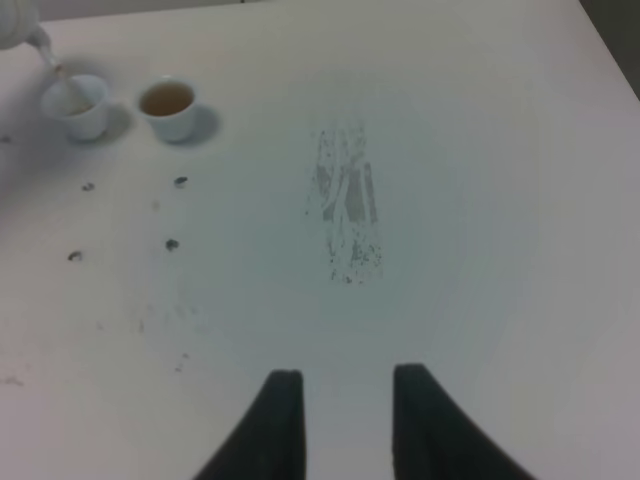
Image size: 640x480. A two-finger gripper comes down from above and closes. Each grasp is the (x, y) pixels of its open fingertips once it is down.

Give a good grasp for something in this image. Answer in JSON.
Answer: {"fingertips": [[130, 134], [216, 112]]}

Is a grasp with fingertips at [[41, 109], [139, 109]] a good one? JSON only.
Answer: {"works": false, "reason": "blocked"}

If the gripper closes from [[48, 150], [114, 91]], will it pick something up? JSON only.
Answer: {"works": true}

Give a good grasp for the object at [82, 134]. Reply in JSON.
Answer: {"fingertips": [[40, 134], [127, 105]]}

